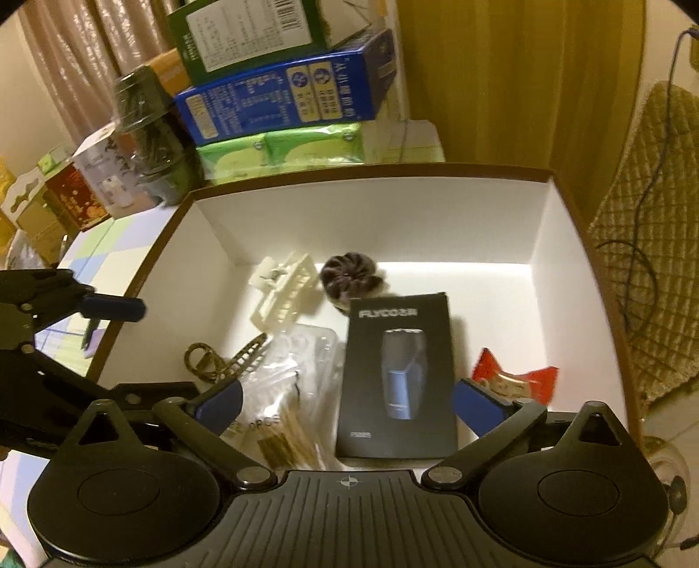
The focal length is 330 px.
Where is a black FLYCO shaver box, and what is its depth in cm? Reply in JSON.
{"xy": [396, 413], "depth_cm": 19.4}
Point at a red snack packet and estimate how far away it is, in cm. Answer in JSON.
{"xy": [537, 385], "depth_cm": 19.8}
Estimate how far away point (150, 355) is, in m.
0.23
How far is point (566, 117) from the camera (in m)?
0.44
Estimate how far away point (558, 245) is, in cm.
20.9
